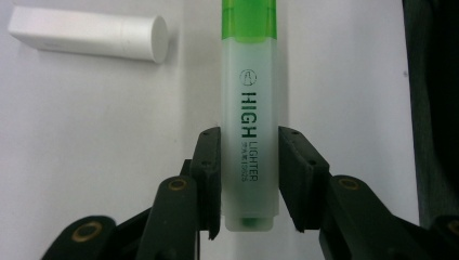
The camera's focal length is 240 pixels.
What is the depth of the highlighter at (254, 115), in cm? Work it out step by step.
Actual size ≈ 1.9 cm
Edge pixels: (222, 115), (276, 115)
Size in the image = 276 - 222 = 54 px
Depth = focal length × actual size / size in the image = 240 × 1.9 / 54 = 8.4 cm
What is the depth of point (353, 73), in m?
0.150
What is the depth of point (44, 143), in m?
0.146
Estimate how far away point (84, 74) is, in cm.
15.3
